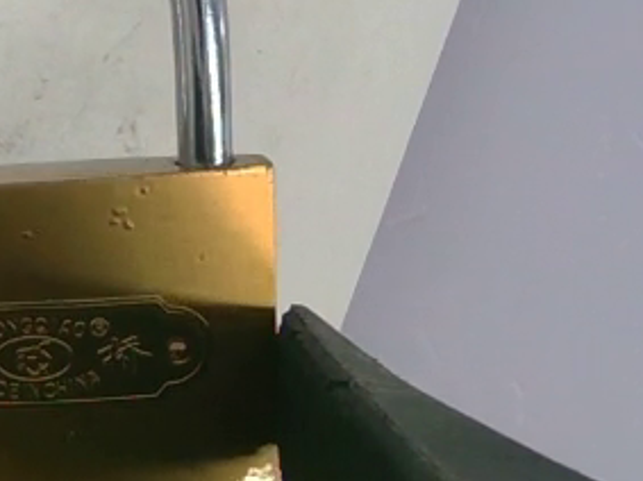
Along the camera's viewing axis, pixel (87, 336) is 0.131 m out.
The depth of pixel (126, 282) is 0.133 m.
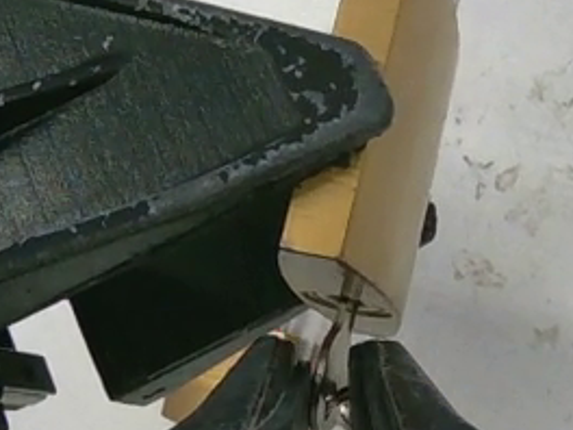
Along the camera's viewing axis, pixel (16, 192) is 0.126 m out.
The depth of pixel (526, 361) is 0.294 m.
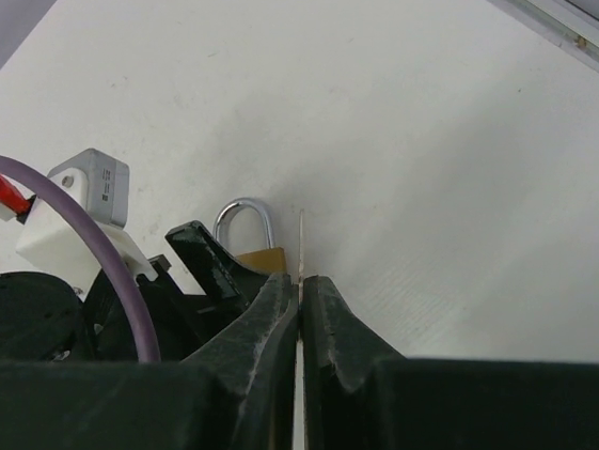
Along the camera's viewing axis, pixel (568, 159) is 0.307 m out.
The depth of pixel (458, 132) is 0.339 m.
